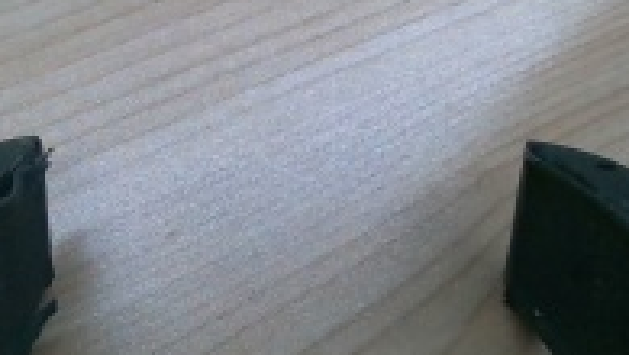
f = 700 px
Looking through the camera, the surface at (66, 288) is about 10.1 centimeters away.
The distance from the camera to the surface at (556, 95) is 12.9 centimeters.
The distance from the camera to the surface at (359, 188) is 11.5 centimeters.
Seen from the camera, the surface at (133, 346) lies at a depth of 9.9 centimeters.
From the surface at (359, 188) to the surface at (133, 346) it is 4.3 centimeters.
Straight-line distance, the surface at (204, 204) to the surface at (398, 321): 3.4 centimeters.
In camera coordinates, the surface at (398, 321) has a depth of 10.7 centimeters.
